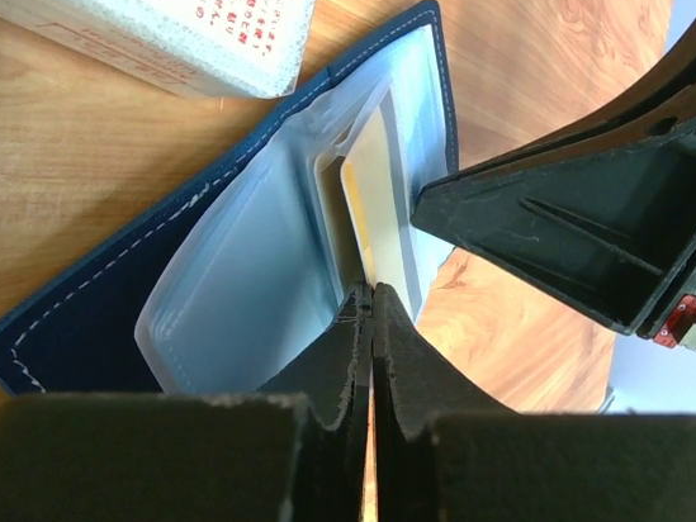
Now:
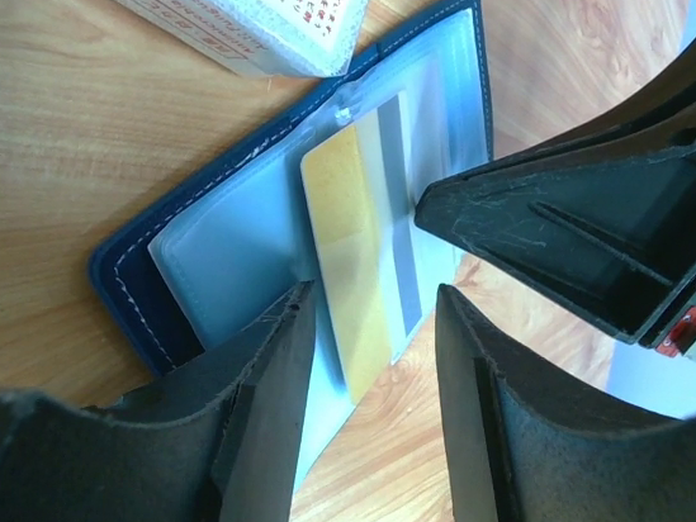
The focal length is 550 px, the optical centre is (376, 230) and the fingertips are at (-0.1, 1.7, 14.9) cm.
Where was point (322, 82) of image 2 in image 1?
[279, 101]
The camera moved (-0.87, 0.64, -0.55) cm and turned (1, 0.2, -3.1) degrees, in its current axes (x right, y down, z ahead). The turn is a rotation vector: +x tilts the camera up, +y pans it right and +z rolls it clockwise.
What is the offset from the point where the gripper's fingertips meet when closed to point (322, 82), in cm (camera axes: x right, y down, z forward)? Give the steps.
Match in image 1: (279, 101)
Lens distortion: small
Corrected for the turn = (279, 101) rotated by (-1, -0.2, 3.1) degrees = (284, 106)
Parallax in x = 284 - 322 = -38 px
Pixels from centre = 284 - 376 = -92 px
Depth = (focal length × move right - pixels from centre × move ahead) / parallax = (550 × (-0.87) - (-92) × (-0.55)) / (-38) = (-478.5 - 50.6) / (-38) = -529.1 / (-38) = 13.9 cm
Right of the camera = (x - centre x) × depth / focal length = (322 - 376) × 13.9 / 550 = -1.4 cm
Down from the camera = (y - centre y) × depth / focal length = (82 - 230) × 13.9 / 550 = -3.7 cm
From the fingertips = (right, down, depth) - fingertips = (-1.4, -3.7, 13.9) - (-0.1, 1.7, 14.9) = (-1.3, -5.4, -1.0) cm
Would closing now pinch that exact spot? no
